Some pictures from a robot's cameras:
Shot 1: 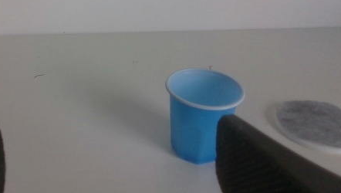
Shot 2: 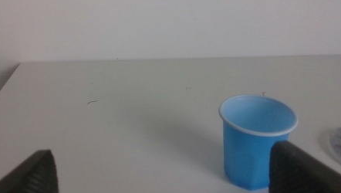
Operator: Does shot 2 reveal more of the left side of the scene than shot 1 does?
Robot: yes
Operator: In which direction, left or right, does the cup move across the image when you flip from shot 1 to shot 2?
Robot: right
